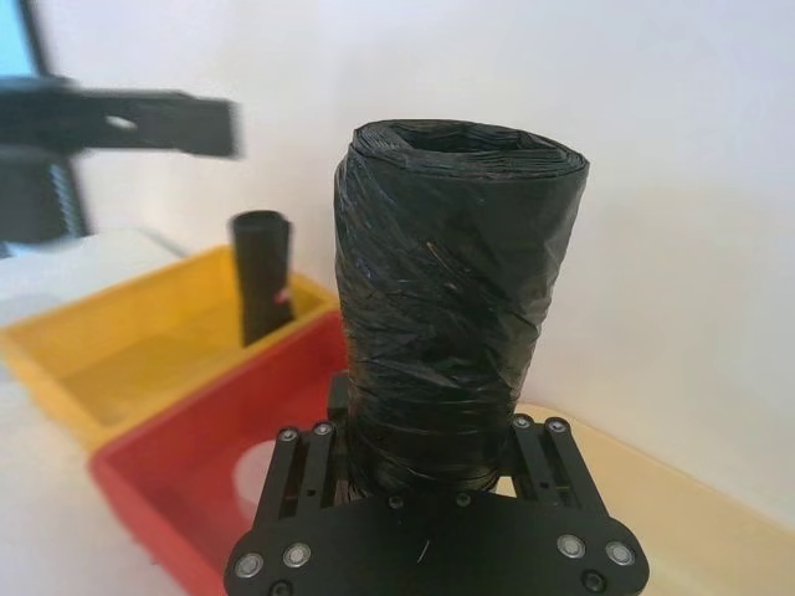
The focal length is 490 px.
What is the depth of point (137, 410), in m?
0.431
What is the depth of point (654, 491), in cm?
34.2
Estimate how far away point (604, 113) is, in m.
0.278
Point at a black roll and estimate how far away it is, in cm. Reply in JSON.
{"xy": [456, 211], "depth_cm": 8.6}
